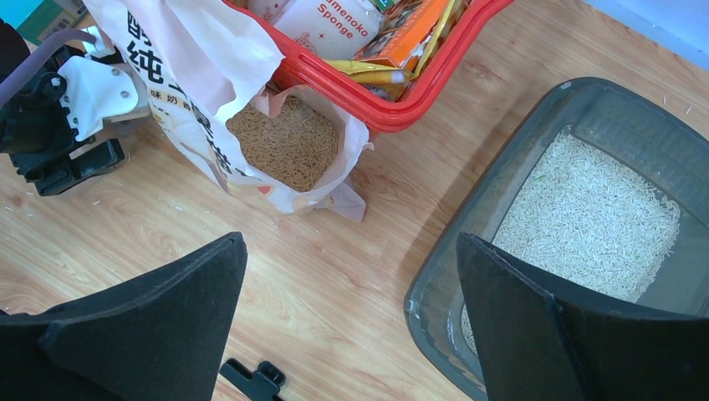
Suppose the image is cut in two down the middle and only the left piece is saved. Is the part of the litter box at (609,119) in the saved piece?
No
In a right-to-left scan of the image, is the litter box at (609,119) met after or before the midpoint?
Before
